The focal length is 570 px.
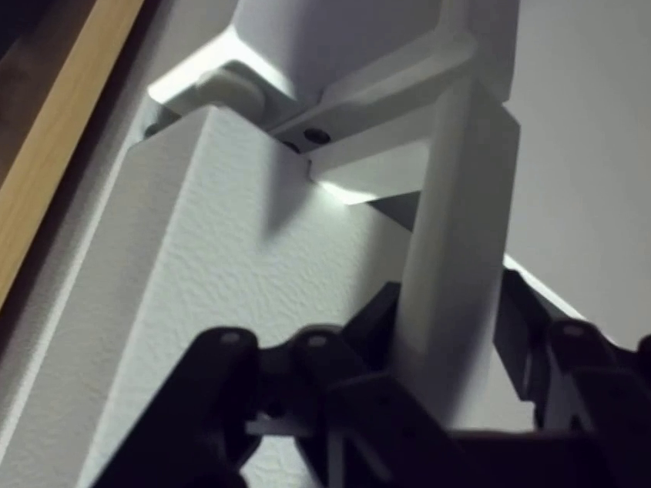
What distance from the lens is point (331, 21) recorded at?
0.740 ft

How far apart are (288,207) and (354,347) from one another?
0.08 metres

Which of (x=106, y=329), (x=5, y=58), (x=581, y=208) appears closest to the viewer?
(x=106, y=329)

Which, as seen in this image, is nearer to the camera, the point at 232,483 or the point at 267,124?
the point at 232,483

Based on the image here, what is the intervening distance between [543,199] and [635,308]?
166mm

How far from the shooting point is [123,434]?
5.72 inches

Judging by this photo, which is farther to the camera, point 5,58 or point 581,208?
point 5,58

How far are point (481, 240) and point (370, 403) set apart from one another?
0.07 m

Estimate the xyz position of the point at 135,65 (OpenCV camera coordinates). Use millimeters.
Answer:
(-87, -82, 264)

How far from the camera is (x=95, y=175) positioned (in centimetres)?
24.4

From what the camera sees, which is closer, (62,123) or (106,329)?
(106,329)

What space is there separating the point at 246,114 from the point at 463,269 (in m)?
0.12

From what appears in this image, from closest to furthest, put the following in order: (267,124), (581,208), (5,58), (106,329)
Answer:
(106,329), (267,124), (581,208), (5,58)

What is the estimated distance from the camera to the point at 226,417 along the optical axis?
0.331 ft

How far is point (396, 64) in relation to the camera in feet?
0.60

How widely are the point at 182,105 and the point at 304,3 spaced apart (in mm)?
63

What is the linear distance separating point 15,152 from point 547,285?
0.29 meters

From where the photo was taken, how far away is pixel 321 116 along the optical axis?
0.21m

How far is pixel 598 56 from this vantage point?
478mm

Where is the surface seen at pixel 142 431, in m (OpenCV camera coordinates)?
(-0.031, 0.032, 0.096)

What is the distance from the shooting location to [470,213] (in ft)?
0.47

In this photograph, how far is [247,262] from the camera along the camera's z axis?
0.18 m

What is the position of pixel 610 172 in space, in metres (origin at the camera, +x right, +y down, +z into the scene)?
(0.230, -0.058, 0.448)
